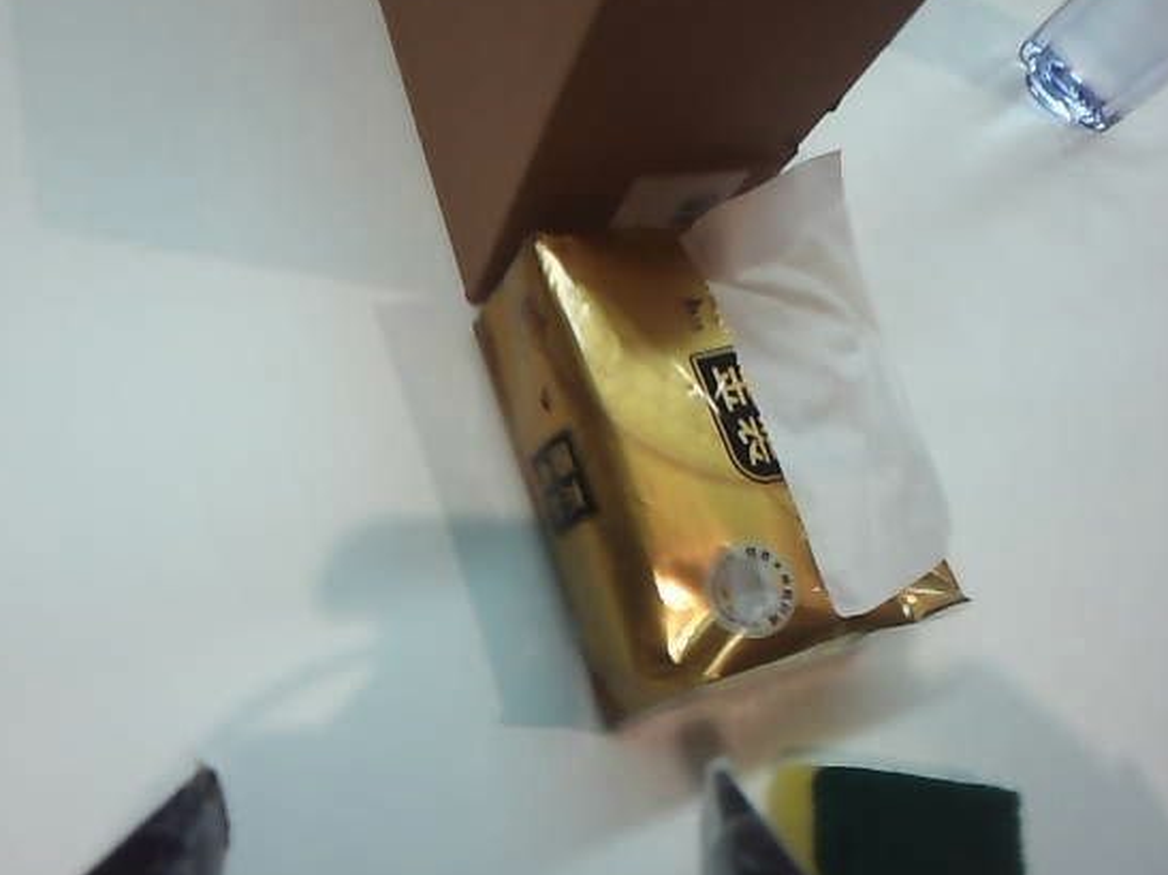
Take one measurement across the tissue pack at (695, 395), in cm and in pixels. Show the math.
Physical span ≈ 12.8 cm
Opposite edges: (640, 231), (783, 658)
Span in the image = √((783 - 640)² + (658 - 231)²) = 450 px
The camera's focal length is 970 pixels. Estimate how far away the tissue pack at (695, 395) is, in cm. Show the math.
Distance from the camera = focal length × physical span / span in the image = 970 × 12.8 / 450 = 27.6 cm
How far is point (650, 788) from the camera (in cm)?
28.6
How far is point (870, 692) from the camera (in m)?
0.32
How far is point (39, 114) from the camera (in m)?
0.30
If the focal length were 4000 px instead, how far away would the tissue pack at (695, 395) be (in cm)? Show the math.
Distance from the camera = focal length × physical span / span in the image = 4000 × 12.8 / 450 = 113.8 cm
